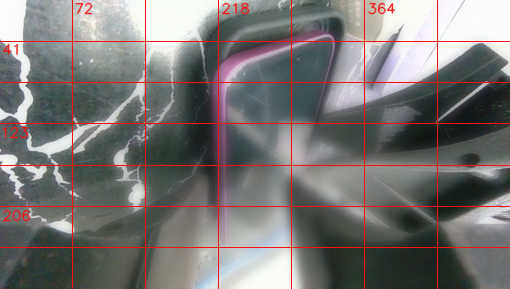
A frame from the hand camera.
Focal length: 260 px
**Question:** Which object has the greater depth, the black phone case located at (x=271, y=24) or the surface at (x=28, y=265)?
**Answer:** black phone case located at (x=271, y=24)

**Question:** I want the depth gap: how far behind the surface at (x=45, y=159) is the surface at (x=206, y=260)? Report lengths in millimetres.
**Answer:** 142

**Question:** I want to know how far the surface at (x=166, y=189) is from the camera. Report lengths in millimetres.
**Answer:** 140

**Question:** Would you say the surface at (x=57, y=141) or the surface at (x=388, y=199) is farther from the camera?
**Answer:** surface at (x=388, y=199)

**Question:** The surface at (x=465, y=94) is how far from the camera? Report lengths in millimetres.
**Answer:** 158

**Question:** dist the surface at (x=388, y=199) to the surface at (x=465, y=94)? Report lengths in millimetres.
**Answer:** 80

